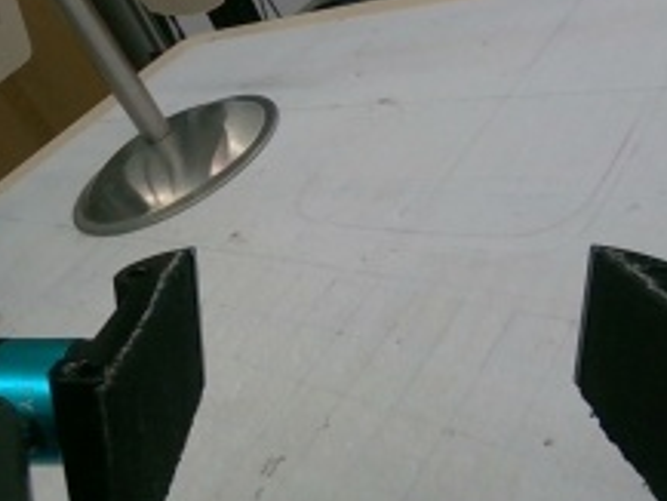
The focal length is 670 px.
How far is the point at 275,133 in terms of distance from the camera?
403mm

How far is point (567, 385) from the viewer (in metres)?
0.186

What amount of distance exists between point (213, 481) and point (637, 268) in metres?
0.163

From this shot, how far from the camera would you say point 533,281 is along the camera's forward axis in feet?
0.730

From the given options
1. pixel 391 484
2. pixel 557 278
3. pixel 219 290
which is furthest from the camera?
pixel 219 290

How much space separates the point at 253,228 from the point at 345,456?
15.1 cm

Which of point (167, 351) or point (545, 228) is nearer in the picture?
point (167, 351)

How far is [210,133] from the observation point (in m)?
0.425

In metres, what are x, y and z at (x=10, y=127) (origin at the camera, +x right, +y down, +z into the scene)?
(-0.918, -0.350, 1.889)

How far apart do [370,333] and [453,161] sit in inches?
4.01

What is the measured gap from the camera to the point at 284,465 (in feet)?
0.669

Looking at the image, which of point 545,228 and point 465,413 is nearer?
point 465,413

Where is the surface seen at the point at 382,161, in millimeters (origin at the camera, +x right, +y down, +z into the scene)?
(24, -43, 324)

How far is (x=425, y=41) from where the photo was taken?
41.9 centimetres

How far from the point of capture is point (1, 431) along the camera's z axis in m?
0.064

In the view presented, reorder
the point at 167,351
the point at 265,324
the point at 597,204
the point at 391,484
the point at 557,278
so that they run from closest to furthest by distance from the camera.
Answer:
1. the point at 167,351
2. the point at 391,484
3. the point at 557,278
4. the point at 597,204
5. the point at 265,324

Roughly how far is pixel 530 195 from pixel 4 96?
1.934m

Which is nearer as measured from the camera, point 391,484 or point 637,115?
point 391,484

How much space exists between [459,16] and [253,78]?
0.157 meters

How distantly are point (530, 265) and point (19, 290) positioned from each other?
289mm

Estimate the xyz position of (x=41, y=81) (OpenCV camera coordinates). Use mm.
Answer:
(-845, -489, 1928)

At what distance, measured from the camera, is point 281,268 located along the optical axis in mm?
288

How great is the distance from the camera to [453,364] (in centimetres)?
20.9
